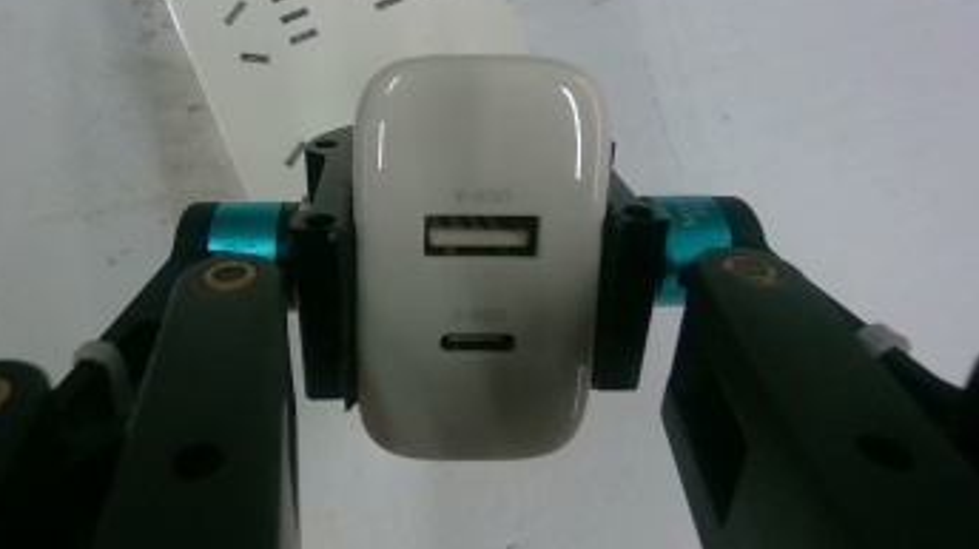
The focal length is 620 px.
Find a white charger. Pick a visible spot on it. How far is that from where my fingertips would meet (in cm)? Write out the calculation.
Where the fingertips would meet: at (452, 246), depth ~ 11.2 cm
White charger: at (482, 251), depth ~ 9.0 cm
Ahead = object depth - fingertip depth = 9.0 - 11.2 = -2.2 cm
Right of the fingertips ~ 0.3 cm
Down from the fingertips ~ 0.0 cm
Straight-line distance = sqrt(ahead**2 + right**2 + down**2) = sqrt((-2.2)**2 + 0.3**2 + 0.0**2) = 2.2 cm
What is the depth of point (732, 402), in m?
0.065
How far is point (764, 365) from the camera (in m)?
0.061
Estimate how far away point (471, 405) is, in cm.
9.4
